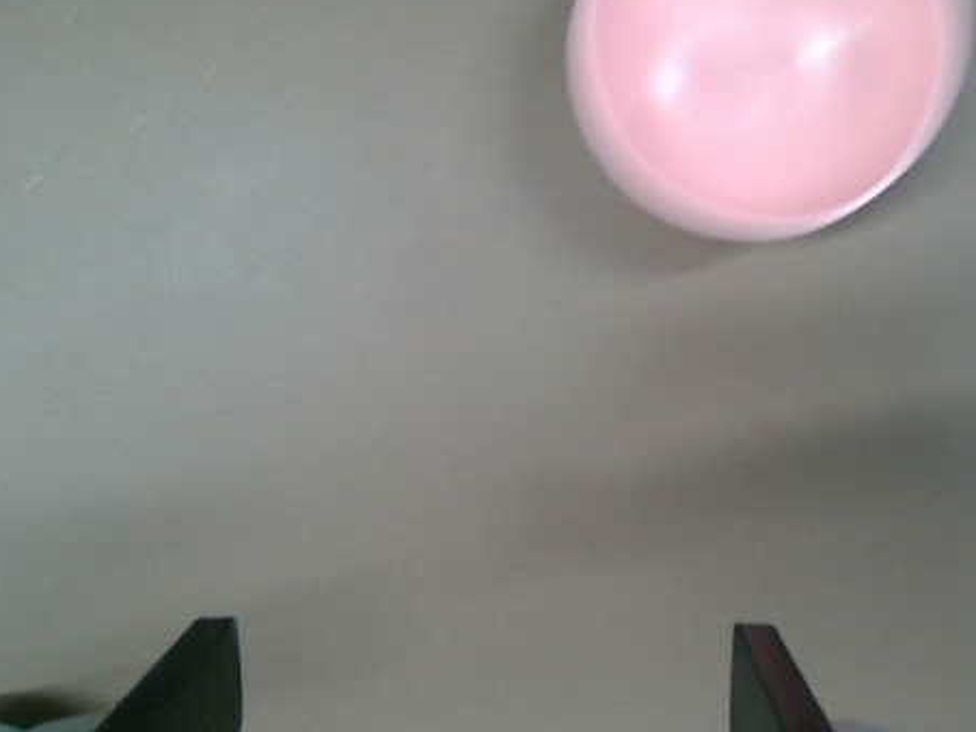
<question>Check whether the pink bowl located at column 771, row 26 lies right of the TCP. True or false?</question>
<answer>true</answer>
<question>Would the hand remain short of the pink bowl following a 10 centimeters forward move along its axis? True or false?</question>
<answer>true</answer>
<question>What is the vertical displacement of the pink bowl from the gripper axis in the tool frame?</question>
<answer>Move 16.6 centimeters up.</answer>
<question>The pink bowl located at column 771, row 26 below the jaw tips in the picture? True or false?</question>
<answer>False.</answer>
